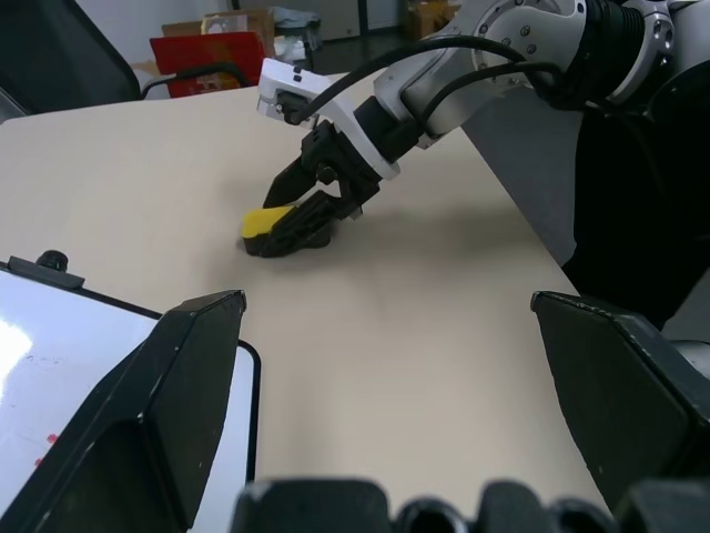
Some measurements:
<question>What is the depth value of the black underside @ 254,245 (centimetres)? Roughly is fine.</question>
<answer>Approximately 35 centimetres</answer>
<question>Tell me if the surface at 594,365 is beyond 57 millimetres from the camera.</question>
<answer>Yep</answer>
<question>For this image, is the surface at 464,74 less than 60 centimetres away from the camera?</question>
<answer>Yep</answer>
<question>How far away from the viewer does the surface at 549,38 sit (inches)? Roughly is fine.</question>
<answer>Approximately 10 inches</answer>
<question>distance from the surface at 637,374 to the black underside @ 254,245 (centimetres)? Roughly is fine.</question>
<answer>Approximately 31 centimetres</answer>
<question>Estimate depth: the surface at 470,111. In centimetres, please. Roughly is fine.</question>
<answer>Approximately 29 centimetres</answer>
